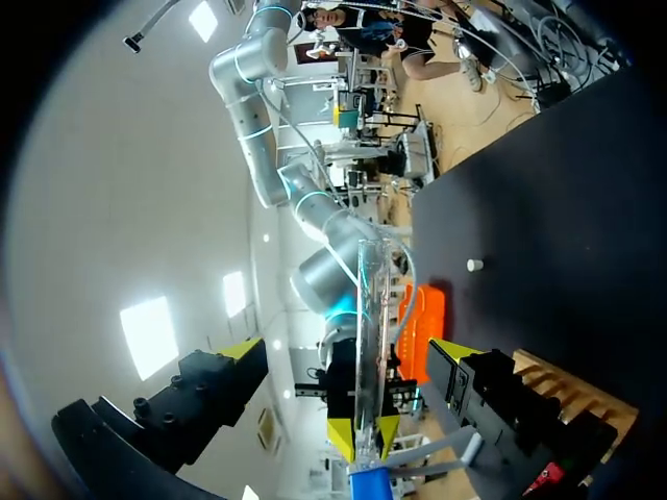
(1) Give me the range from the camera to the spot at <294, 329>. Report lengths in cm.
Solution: About 549.7 cm.
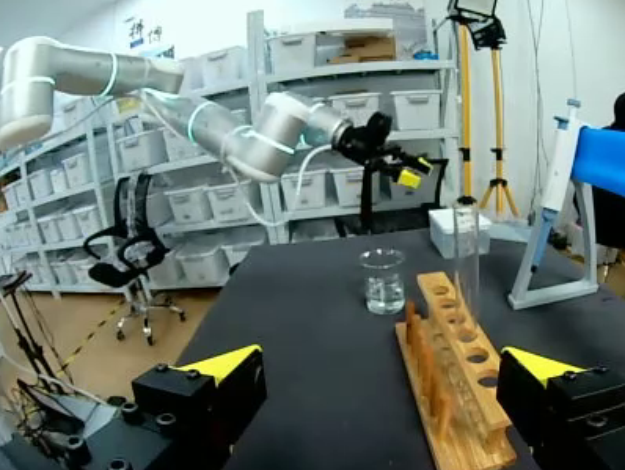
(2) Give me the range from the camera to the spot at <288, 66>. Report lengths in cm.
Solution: About 175.2 cm.
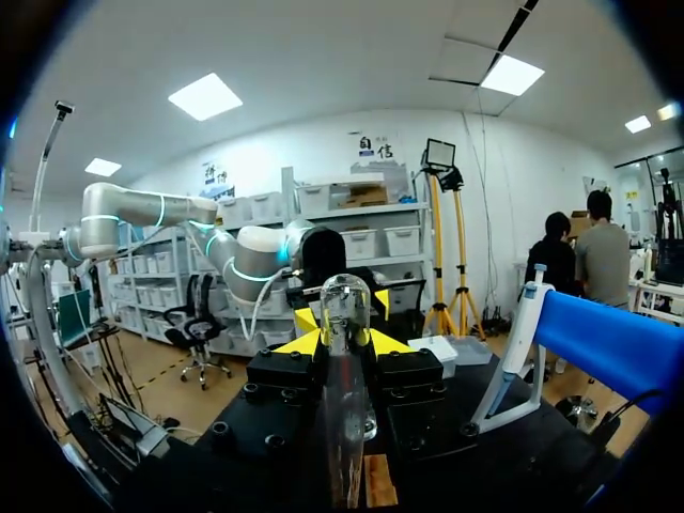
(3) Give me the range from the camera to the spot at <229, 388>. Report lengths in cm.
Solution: About 142.4 cm.
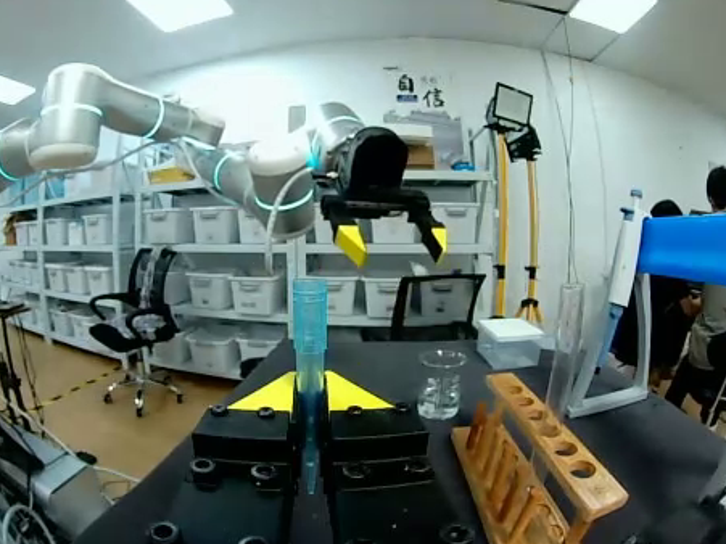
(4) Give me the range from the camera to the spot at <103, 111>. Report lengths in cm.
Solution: About 41.4 cm.
